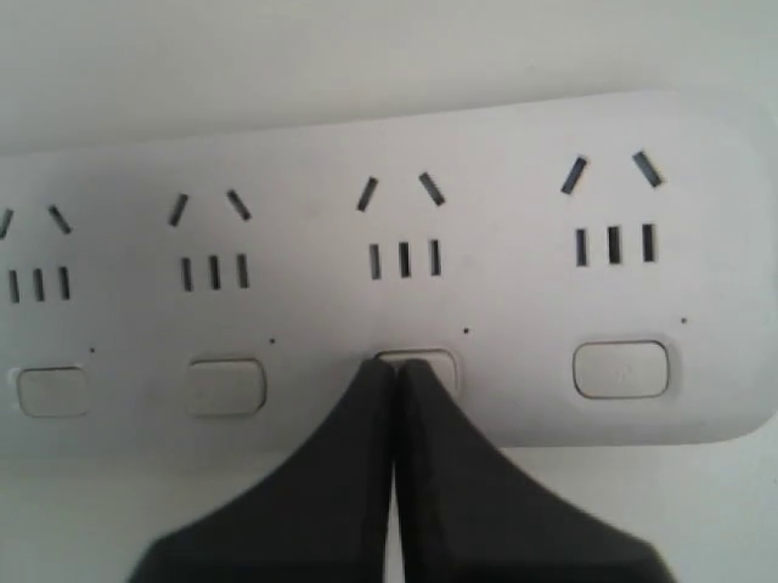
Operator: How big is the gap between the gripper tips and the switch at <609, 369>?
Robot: 4.4 centimetres
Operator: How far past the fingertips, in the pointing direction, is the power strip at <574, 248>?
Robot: 1.2 centimetres
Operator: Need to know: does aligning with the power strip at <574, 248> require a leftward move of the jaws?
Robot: Nope
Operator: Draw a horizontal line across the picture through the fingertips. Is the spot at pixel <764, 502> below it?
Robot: Yep
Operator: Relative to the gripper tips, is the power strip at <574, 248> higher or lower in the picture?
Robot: Higher
